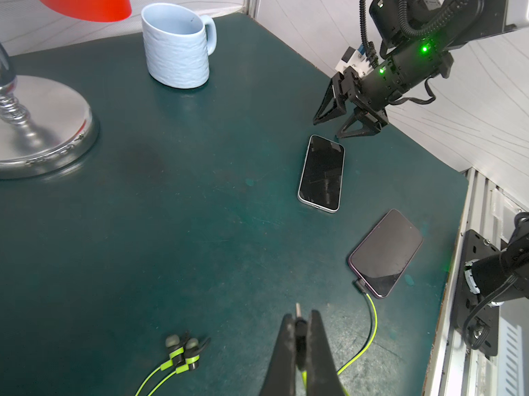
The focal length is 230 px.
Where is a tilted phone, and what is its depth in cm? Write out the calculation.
Position in the image: (321, 173)
Endpoints: (302, 169), (342, 178)
Size in pixels = sqrt((342 - 302)^2 + (178 - 169)^2) = 41 px
Real size: about 7.4 cm
Distance = focal length * real size / size in pixels = 230 * 7.4 / 41 = 41.5 cm
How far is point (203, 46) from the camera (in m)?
0.38
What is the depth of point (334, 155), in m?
0.44
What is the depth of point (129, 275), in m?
0.25
